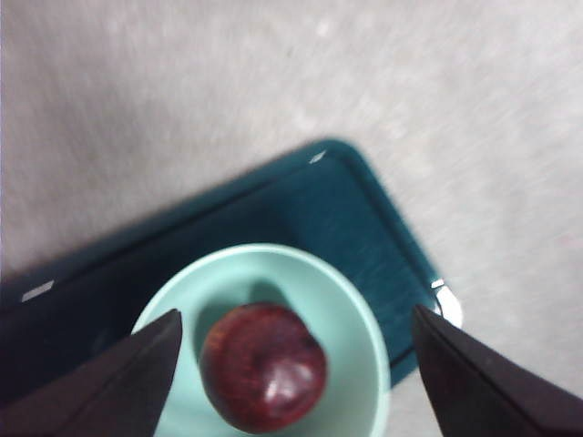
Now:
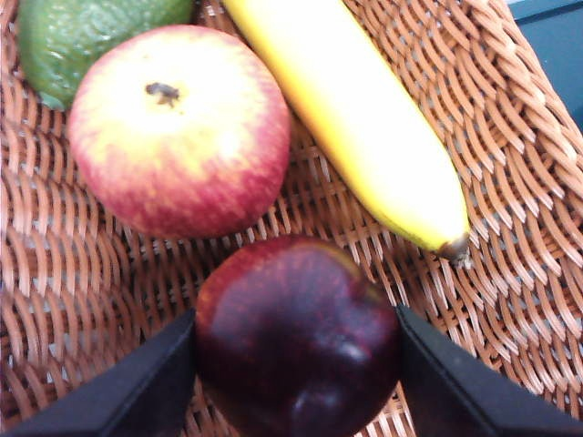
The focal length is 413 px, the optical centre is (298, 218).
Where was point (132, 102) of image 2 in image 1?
out of view
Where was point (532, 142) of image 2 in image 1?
out of view
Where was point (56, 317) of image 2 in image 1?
out of view
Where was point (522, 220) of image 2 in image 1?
out of view
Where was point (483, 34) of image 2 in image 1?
out of view
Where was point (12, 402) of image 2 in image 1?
out of view
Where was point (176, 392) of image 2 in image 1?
on the gripper
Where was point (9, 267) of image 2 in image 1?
out of view
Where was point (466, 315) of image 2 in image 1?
out of view
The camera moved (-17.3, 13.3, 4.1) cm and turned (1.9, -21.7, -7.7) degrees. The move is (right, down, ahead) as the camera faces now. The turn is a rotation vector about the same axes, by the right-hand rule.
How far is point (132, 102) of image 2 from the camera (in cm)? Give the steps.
In image 1: out of view, so can't triangulate
Depth by eye ≈ 12.0 cm
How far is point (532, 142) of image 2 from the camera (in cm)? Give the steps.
In image 1: out of view, so can't triangulate
Depth by eye ≈ 13.6 cm
